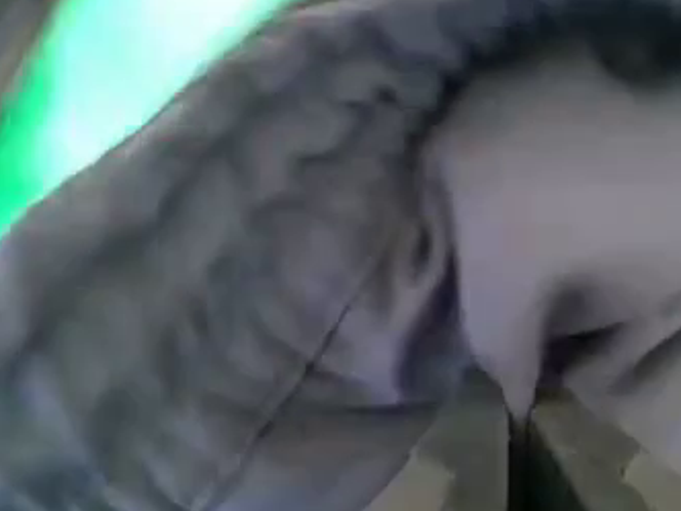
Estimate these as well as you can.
Q: Find the distance between pixel <544, 421> and the camera. I need it in centimeters. A rough figure will do. Just the number.
A: 8
Q: What's the range from the camera to pixel <679, 481>? I need it in centimeters. A rough figure will do. Just the number.
A: 6
Q: How far is pixel <158, 15> from pixel <552, 507>? I need it in centimeters. A rough figure will do. Just the number.
A: 31
Q: I'd like the distance from the camera to pixel <158, 15>. I need it in centimeters. A rough figure will do. Just the number.
A: 32
Q: what is distance of pixel <156, 44> to the camera
I need it in centimeters. A rough figure will do. Just the number.
A: 32
